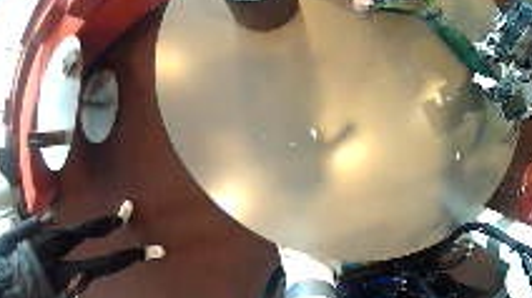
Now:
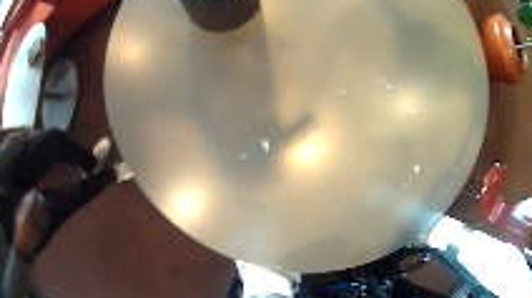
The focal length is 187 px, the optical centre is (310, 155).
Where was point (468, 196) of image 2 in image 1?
[508, 192]
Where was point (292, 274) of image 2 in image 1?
[333, 264]
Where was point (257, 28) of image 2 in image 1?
[297, 28]
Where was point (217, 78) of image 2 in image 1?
[264, 77]
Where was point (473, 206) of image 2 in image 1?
[513, 203]
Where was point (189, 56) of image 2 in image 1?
[236, 57]
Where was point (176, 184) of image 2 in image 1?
[225, 173]
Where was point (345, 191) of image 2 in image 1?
[387, 182]
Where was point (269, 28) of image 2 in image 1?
[309, 28]
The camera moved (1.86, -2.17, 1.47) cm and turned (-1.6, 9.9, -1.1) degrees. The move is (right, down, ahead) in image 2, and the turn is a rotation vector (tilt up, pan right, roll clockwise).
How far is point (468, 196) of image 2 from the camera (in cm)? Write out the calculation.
Match in image 1: (508, 192)
Lens distortion: too large to triangulate
Estimated depth ≈ 151.4 cm
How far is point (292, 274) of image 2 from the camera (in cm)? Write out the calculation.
Match in image 1: (333, 264)
Lens distortion: too large to triangulate
Estimated depth ≈ 32.2 cm
